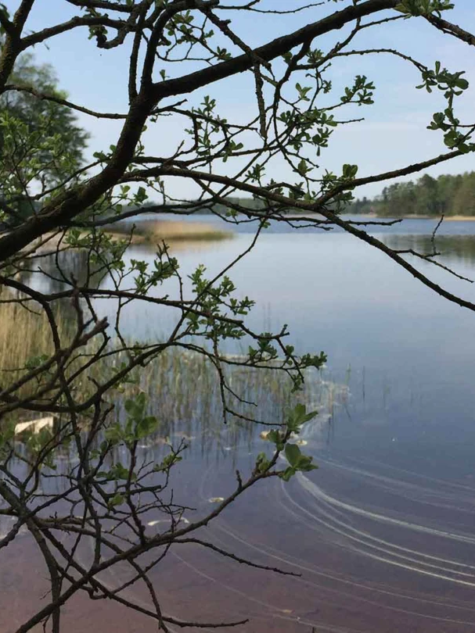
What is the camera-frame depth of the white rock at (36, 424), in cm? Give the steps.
Edge pixels: (13, 431), (54, 422)
True size across the view ≈ 38.5 cm
Apparent size = √((54 − 13)² + (431 − 422)²) = 42 px
Focal length ≈ 790 px
Distance = focal length × true size ÷ apparent size = 790 × 38.5 ÷ 42 = 724.2 cm
